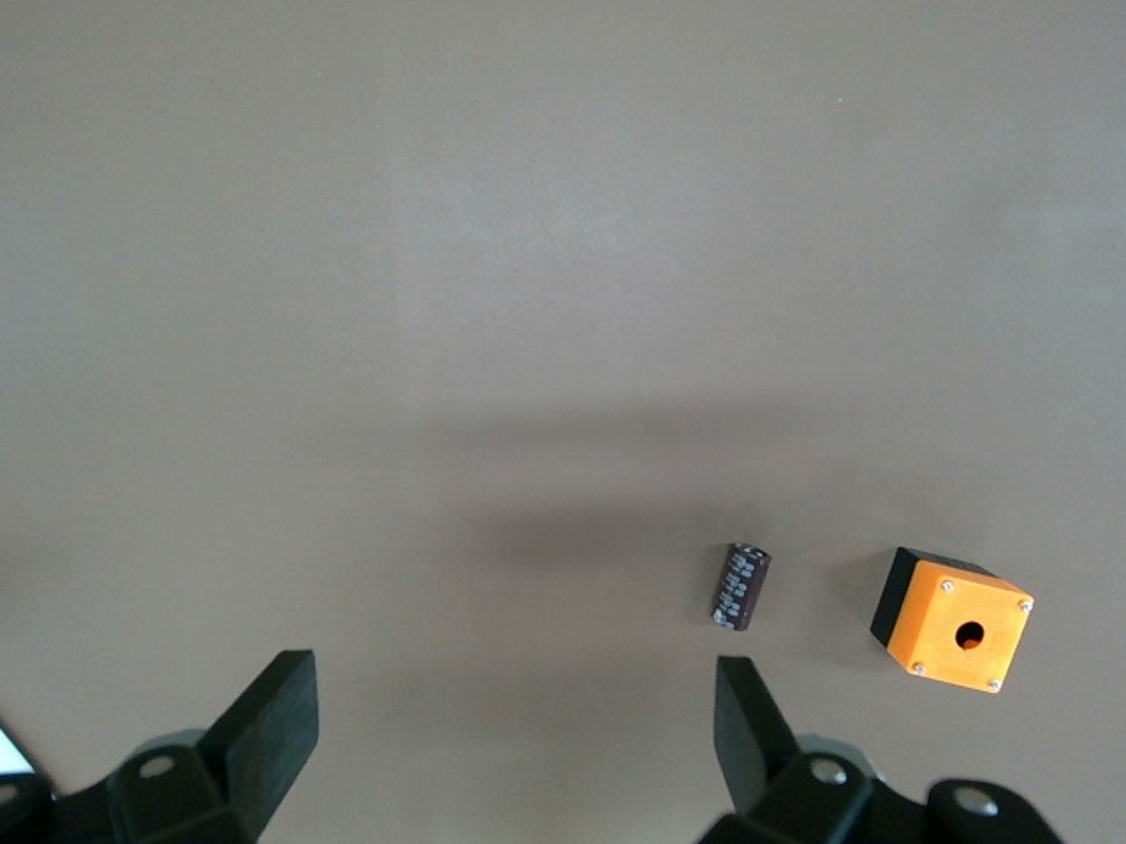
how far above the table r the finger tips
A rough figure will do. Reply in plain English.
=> The tips are 361 millimeters up.
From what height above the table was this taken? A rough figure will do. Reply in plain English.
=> The camera is at 513 millimeters.
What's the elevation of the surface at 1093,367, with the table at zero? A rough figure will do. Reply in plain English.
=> Its height is 0 millimeters.
